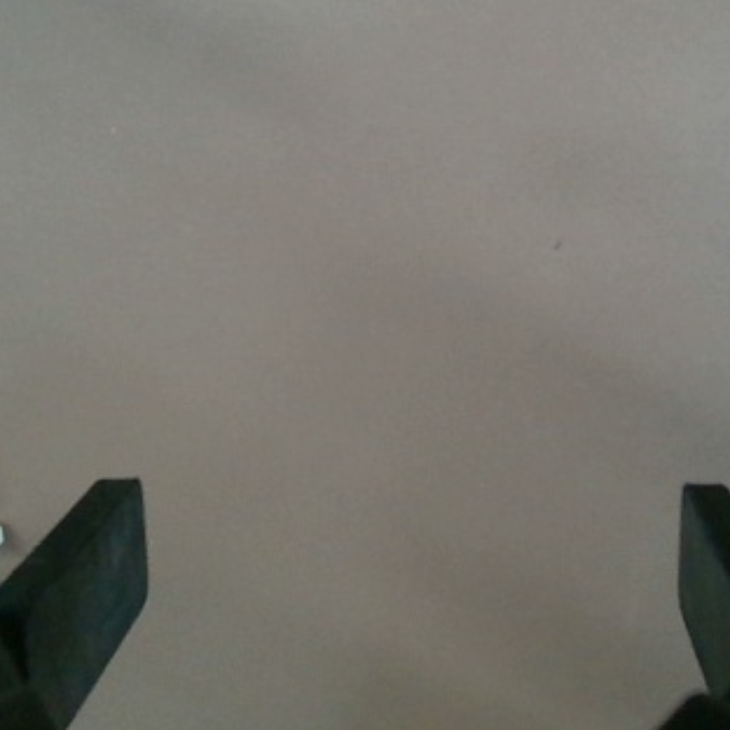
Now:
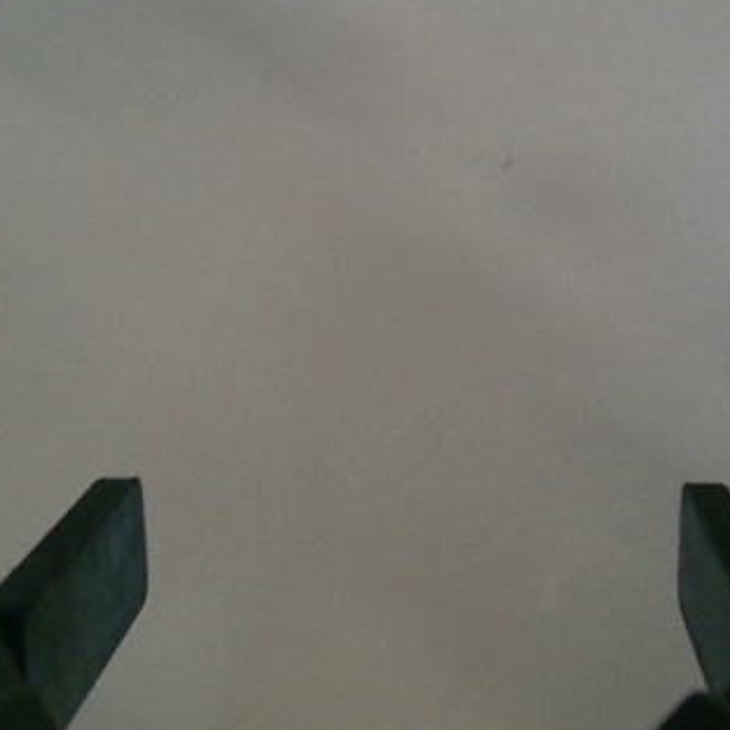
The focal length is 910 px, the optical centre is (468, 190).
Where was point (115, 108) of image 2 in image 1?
[212, 232]
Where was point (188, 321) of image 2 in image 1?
[290, 408]
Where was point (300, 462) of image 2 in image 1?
[398, 519]
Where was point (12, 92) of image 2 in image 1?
[121, 227]
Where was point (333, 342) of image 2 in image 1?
[418, 413]
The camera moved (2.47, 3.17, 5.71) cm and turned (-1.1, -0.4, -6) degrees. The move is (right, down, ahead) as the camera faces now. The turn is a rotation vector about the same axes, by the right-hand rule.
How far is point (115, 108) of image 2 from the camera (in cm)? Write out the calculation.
In image 1: (212, 232)
Lens distortion: small
Corrected for the turn = (212, 232) rotated by (1.1, 0.4, 6) degrees = (217, 188)
Parallax in x = 217 - 115 = 102 px
Pixels from centre = 217 - 468 = -251 px
Depth = (focal length * move right - pixels from centre * move ahead) / parallax = (910 * 2.47 - (-251) * 5.71) / 102 = (2247.7 - (-1433.21)) / 102 = 3680.91 / 102 = 36.1 cm
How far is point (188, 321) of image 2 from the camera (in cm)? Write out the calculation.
In image 1: (290, 408)
Lens distortion: small
Corrected for the turn = (290, 408) rotated by (1.1, 0.4, 6) degrees = (277, 370)
Parallax in x = 277 - 188 = 89 px
Pixels from centre = 277 - 468 = -191 px
Depth = (focal length * move right - pixels from centre * move ahead) / parallax = (910 * 2.47 - (-191) * 5.71) / 89 = (2247.7 - (-1090.61)) / 89 = 3338.31 / 89 = 37.5 cm
